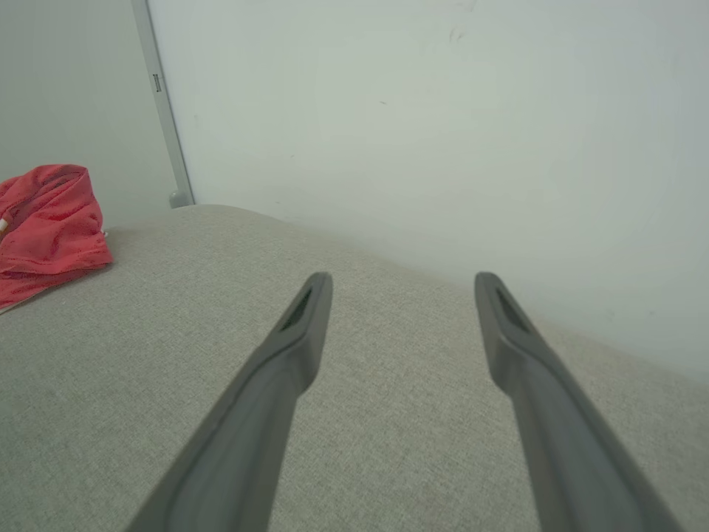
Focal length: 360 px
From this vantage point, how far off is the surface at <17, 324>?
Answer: That's 13.8 in.
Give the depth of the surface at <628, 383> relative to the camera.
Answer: 10.6 in.
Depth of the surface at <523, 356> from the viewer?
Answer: It's about 2.9 in away.
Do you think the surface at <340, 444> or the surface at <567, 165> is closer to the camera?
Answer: The surface at <340, 444> is closer.
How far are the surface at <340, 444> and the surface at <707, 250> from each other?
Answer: About 16.7 in apart.
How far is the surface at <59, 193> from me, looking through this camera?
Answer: It's about 17.3 in away.
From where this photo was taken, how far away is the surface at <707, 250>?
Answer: Roughly 13.3 in.
